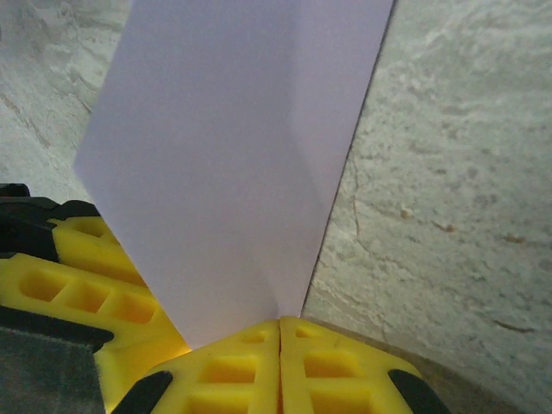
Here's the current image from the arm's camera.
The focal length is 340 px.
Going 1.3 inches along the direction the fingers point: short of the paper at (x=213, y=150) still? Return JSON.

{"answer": false}

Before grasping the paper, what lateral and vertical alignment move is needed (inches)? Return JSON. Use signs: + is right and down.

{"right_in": -0.7, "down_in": -1.9}

